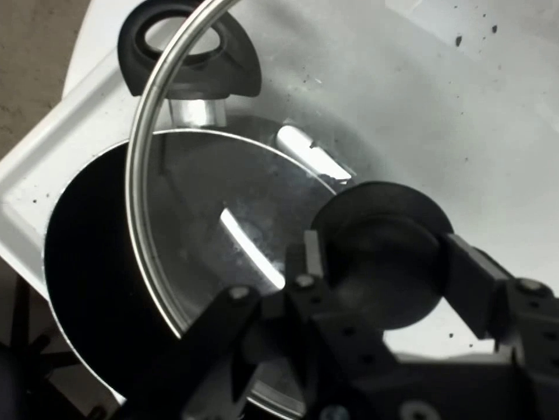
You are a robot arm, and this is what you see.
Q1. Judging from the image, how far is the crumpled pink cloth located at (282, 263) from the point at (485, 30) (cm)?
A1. I'd need a view that shows the crumpled pink cloth, and this one doesn't.

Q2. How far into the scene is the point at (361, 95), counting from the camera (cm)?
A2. 33.5 cm

